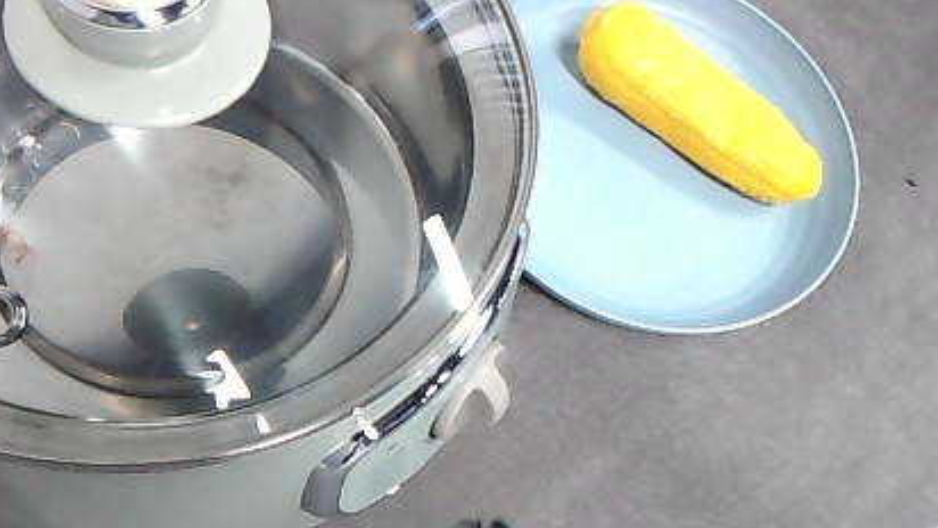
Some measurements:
(1) Hit the plate at [643, 242] sideways toward the farthest side edge of the frame. Which way is that, right or left?
Solution: left
(2) Suppose the frame gets spun around a half turn. Would the lid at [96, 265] then be to the left or right of the corn?
Solution: right
(3) Is it wrong to say the lid isn't to the right of the corn?
Solution: no
